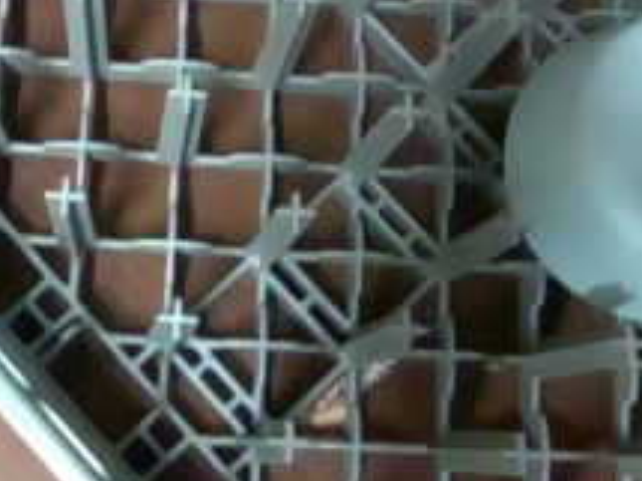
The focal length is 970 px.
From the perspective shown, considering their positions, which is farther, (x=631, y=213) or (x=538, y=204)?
(x=538, y=204)

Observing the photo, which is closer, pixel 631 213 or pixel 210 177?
pixel 631 213

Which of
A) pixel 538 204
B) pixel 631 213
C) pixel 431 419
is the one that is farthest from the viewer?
pixel 431 419

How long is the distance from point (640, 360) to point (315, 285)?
13.9 centimetres

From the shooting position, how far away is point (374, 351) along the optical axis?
1.284 feet

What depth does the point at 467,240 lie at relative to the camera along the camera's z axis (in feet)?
1.357

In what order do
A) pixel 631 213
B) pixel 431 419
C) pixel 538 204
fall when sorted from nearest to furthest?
pixel 631 213
pixel 538 204
pixel 431 419

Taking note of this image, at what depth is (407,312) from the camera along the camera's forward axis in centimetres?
39.9

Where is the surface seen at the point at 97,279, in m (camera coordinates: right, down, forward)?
(-0.090, 0.016, 0.380)

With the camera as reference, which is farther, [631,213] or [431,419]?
[431,419]

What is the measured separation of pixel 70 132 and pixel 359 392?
6.22 inches

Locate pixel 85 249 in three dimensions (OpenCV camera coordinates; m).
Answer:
(-0.094, 0.004, 0.379)

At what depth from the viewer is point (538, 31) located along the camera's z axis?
0.442 meters

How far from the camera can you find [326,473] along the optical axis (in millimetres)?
384

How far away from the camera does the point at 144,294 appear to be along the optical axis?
0.382 metres

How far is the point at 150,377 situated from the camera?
0.374m

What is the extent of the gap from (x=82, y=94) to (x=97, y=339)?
0.101 m

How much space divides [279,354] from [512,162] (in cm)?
11.6

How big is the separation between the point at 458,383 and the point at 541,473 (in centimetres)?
4.7

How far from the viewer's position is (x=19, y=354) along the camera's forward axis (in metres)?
0.346

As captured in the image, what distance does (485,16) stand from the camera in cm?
43.4

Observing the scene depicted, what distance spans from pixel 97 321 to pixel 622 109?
206 millimetres

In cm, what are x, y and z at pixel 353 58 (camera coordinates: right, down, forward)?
(1.3, -7.8, 42.3)
